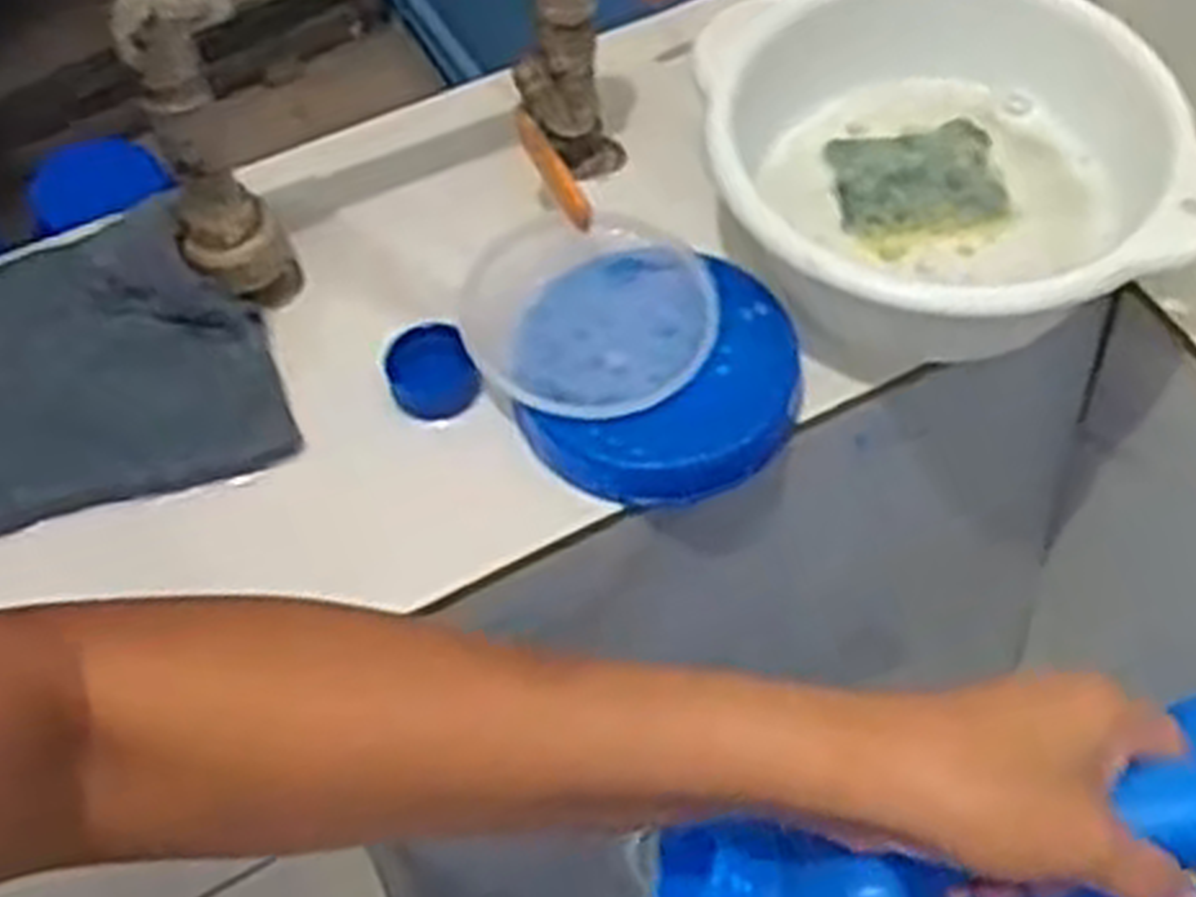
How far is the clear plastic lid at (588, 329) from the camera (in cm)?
63.1
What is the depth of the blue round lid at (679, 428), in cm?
62.1
